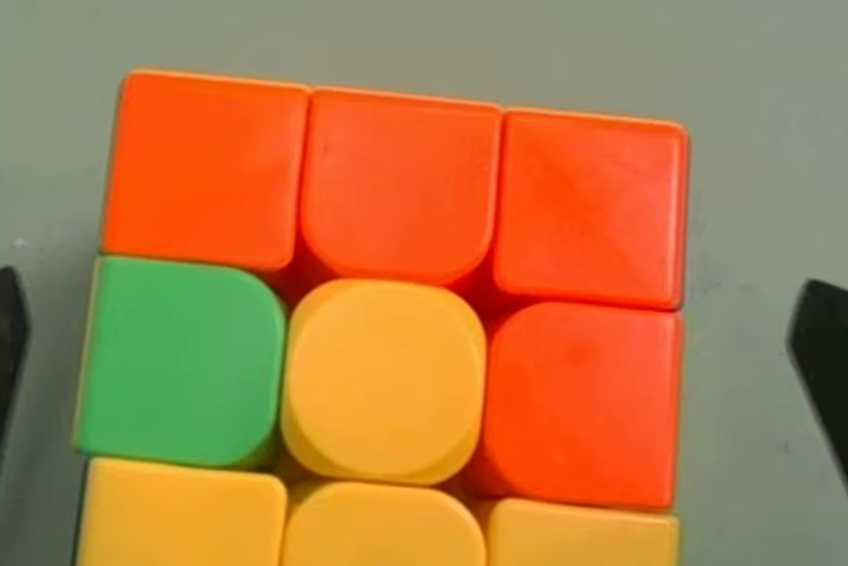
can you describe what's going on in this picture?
a colorful puzzle cube sits on a plain grey-green surface, seen close up with its bottom part cut off by the frame. its visible face has red-orange, green and yellow-orange pieces. dark gripper tips poke in from the left and right edges.

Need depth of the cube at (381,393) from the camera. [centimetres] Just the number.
9.8

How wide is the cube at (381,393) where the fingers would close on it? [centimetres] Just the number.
1.8

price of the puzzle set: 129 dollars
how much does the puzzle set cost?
the puzzle set costs 129 dollars.

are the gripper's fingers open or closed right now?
open, apart from each other

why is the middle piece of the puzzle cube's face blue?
it's not blue, the middle piece is yellow-orange.

